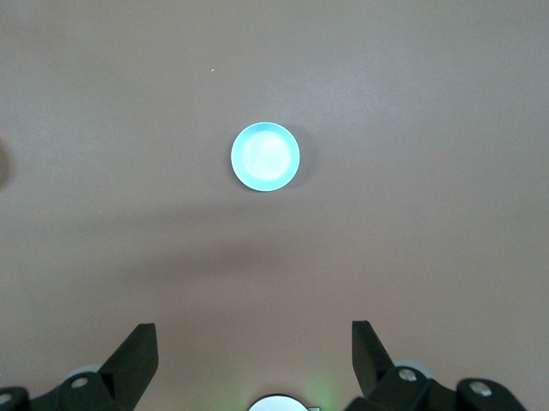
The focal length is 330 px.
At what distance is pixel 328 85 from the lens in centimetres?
59.0

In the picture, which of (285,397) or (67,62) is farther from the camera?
(285,397)

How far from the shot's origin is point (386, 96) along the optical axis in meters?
0.591

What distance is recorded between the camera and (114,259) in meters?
0.658

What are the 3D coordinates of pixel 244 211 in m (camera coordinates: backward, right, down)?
(-0.636, -0.061, 0.008)

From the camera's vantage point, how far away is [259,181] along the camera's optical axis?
60.7cm

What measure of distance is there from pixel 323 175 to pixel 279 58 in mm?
222

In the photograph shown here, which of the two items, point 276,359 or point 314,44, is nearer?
point 314,44

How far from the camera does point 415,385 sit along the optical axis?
0.324 ft

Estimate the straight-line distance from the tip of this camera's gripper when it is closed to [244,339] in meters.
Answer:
0.567

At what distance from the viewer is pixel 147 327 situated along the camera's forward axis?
144 millimetres

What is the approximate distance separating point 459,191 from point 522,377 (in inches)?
16.95

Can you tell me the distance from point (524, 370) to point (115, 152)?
93.5cm

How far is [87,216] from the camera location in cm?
64.2

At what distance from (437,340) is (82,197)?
30.17 inches

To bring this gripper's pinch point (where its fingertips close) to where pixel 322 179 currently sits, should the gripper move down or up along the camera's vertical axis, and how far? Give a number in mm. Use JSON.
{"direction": "up", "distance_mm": 111}

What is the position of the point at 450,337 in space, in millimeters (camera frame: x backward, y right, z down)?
(-677, 358, 270)

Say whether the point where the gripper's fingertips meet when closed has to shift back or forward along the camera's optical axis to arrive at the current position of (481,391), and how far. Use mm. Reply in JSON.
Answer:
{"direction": "back", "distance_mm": 71}

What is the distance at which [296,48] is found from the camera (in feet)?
1.899

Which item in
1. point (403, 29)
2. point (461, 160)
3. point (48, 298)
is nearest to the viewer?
point (403, 29)

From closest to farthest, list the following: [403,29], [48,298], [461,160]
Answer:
[403,29] < [461,160] < [48,298]

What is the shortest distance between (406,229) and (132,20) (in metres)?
0.626

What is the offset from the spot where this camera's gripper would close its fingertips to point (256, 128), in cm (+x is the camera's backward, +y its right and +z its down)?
(-41.8, -2.4, -19.7)

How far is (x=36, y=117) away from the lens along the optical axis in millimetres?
609

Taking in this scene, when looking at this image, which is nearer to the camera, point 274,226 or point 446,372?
point 274,226

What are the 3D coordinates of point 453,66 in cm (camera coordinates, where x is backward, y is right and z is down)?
(-57.9, 31.1, -24.8)

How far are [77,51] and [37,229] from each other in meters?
0.349
